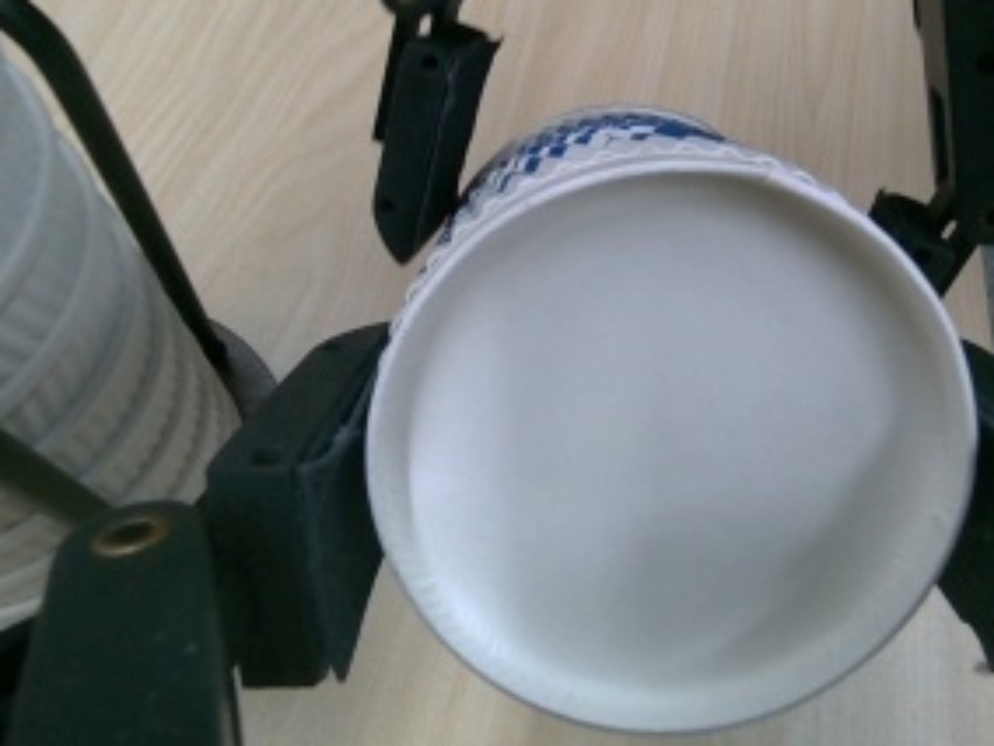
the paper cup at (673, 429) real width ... 2.3 inches
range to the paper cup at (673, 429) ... 3.1 inches
